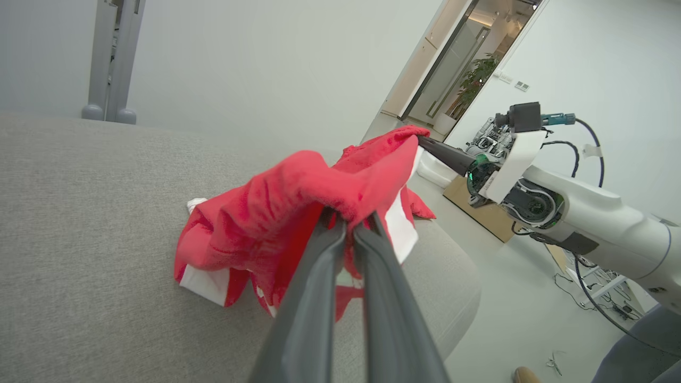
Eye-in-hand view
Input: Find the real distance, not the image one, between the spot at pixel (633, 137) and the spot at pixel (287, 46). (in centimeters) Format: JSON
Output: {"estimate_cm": 376.1}
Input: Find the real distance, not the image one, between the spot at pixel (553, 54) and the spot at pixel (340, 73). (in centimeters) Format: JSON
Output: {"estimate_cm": 352.7}
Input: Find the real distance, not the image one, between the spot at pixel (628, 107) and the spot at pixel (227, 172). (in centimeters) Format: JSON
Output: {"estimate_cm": 399.0}
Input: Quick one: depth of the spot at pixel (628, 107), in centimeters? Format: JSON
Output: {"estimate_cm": 261.1}
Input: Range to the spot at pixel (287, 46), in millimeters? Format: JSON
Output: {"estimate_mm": 794}
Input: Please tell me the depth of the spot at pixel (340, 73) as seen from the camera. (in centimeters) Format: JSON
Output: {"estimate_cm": 98.8}
